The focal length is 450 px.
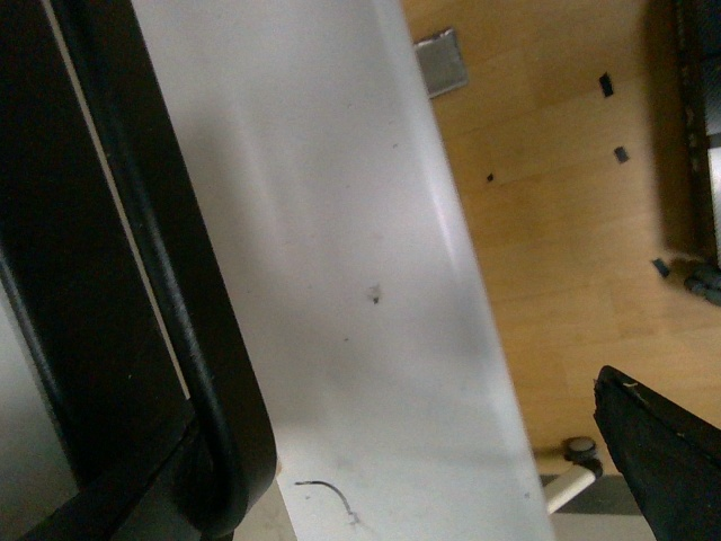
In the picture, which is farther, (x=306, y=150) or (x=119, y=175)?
(x=306, y=150)

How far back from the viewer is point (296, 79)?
23.4 cm

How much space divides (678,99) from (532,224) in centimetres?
33.7

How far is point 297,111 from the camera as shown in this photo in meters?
0.238

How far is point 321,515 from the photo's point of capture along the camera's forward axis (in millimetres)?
299

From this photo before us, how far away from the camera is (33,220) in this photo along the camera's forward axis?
0.087 m

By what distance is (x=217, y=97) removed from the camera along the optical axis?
0.254 meters

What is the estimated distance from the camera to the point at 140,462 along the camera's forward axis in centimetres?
7.4

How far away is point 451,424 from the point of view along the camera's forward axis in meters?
0.249

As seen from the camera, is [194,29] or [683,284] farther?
[683,284]

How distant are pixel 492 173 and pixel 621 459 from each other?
0.951 meters

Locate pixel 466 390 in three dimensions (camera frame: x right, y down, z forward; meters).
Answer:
(0.057, 0.061, 0.240)

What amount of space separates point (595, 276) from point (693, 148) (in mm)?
293

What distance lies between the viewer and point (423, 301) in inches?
9.36

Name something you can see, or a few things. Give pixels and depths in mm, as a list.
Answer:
- handle [215, 452]: 83 mm

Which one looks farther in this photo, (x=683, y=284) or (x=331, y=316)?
(x=683, y=284)

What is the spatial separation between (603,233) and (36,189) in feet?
3.312

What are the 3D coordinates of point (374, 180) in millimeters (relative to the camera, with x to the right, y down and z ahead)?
(7, -50, 232)
